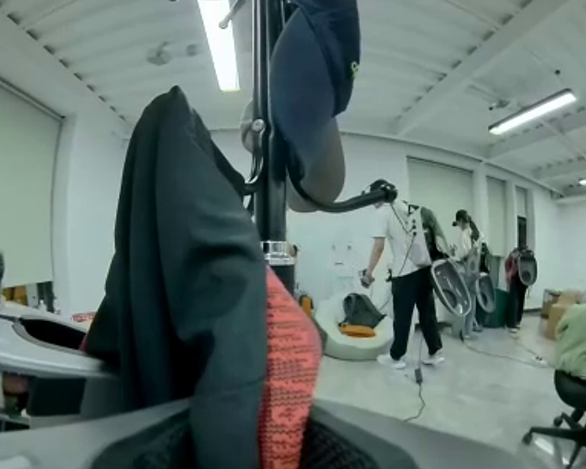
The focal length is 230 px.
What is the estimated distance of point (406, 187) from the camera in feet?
10.80

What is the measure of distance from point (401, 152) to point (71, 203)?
4.23 meters

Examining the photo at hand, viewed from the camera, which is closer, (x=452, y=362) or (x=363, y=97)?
(x=452, y=362)

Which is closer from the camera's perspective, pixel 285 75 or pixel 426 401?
pixel 285 75

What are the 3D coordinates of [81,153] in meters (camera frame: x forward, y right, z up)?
(1.895, -2.208, 1.007)

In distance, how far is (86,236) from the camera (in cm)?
198.5

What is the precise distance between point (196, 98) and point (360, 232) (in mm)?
2585

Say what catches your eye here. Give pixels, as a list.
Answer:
- cap (312, 60)
- garment (178, 292)

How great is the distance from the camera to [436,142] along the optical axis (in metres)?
3.33

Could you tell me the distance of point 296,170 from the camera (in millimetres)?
222

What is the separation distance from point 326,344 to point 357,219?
1646mm

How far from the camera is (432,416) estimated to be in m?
1.15

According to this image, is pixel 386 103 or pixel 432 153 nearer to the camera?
pixel 386 103

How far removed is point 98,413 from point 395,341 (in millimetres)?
2300

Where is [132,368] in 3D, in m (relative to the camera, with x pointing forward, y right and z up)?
(0.074, -0.070, -0.057)

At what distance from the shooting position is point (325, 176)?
0.989 ft

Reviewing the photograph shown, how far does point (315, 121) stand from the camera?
20.1cm

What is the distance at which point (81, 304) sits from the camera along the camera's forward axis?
1805mm
